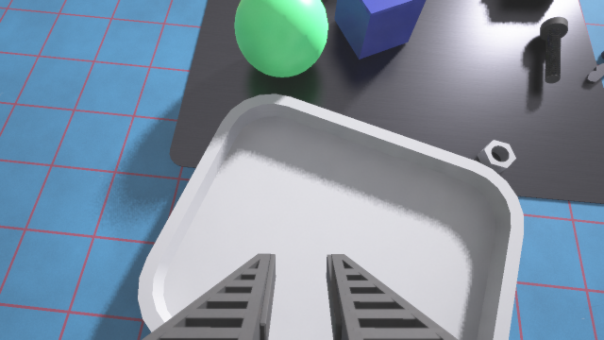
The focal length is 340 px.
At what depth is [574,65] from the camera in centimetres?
28.0

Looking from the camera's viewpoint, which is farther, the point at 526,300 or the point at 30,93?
the point at 30,93

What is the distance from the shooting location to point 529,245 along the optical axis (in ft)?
0.739

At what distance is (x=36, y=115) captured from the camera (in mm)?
253

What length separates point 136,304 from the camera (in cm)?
20.7

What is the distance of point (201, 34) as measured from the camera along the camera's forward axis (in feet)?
0.931

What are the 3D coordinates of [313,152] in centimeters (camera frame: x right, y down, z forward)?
(0.8, -1.2, 24.2)

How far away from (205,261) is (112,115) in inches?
5.28

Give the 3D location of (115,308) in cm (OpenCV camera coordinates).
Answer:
(-11.3, 8.4, 20.6)

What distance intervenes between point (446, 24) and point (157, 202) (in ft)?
0.907

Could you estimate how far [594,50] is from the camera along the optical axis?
28.8 cm

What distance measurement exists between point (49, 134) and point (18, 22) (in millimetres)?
119

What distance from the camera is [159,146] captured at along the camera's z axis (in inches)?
9.68

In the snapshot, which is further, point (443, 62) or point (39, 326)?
point (443, 62)

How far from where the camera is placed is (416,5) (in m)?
0.245

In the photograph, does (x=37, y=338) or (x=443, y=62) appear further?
(x=443, y=62)
